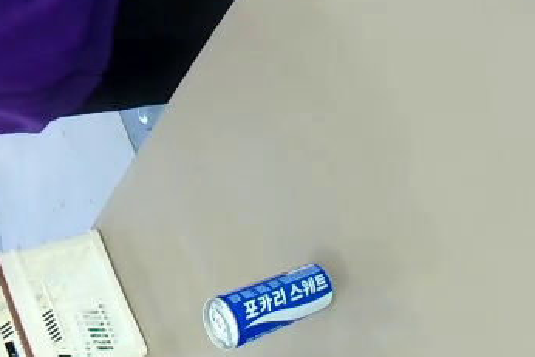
the blue can grasp width (mm) = 49
the basket distance to camera (mm) = 893
the blue can depth value (mm) = 508
the blue can len (mm) = 138
Distance (the basket at x=57, y=328, the blue can at x=249, y=312) (mm) = 502
